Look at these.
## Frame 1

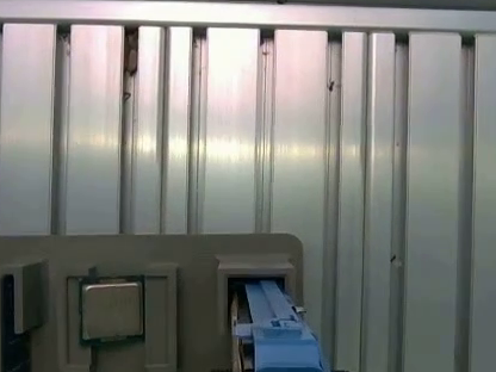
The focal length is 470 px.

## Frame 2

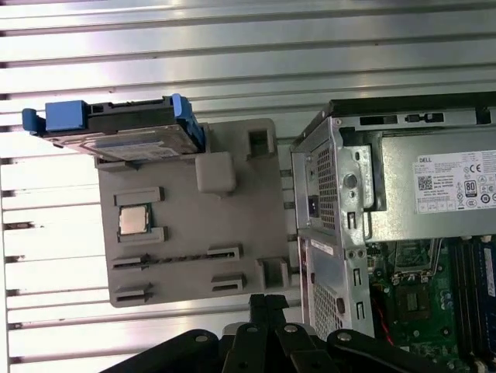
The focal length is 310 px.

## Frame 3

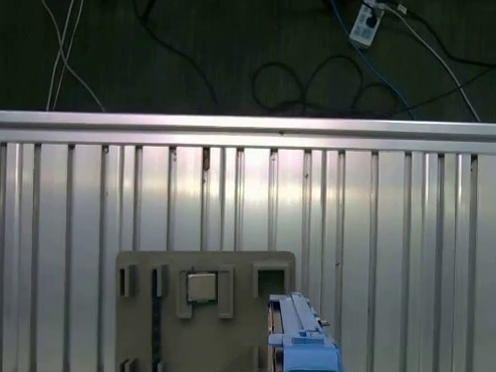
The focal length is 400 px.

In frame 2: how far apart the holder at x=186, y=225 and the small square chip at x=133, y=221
6.1 cm

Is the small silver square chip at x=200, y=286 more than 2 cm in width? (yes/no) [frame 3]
yes

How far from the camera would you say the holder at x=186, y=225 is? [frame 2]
36.6 cm

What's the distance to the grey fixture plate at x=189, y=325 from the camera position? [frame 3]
45.9 cm

